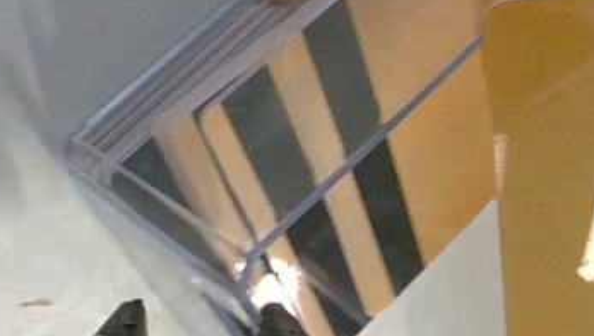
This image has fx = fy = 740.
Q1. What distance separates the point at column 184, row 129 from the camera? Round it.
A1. 5 in.

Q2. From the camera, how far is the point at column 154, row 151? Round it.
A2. 5 in.

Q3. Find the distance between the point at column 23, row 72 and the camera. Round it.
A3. 5 in.

